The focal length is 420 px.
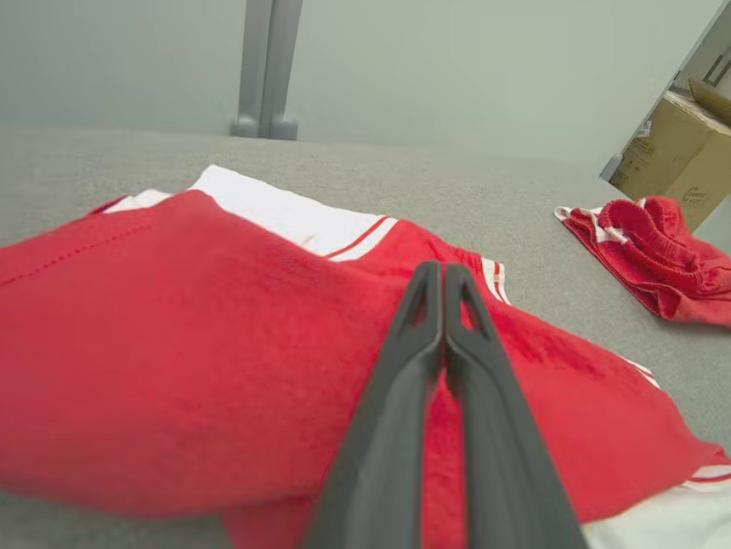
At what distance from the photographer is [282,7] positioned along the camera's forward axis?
522mm

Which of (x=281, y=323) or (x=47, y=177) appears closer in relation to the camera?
(x=281, y=323)

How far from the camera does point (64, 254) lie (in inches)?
7.35

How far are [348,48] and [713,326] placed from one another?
0.568m

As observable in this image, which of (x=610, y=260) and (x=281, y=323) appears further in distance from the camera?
(x=610, y=260)

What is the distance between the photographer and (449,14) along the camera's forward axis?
59.9cm

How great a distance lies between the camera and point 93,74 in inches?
19.42

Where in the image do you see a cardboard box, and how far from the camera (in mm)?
(688, 154), 871 mm

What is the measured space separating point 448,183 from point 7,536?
319 mm

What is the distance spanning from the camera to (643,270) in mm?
314

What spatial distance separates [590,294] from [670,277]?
75mm

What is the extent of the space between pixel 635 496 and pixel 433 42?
65.3 cm

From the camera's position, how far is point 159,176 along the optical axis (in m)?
0.255

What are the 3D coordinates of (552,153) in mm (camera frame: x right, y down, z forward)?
(428, -278, 892)

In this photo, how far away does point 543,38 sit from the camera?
66.9 centimetres

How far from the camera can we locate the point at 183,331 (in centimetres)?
16.7

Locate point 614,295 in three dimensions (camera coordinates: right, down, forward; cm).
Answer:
(19.0, 1.7, 29.3)

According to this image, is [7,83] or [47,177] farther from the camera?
[7,83]
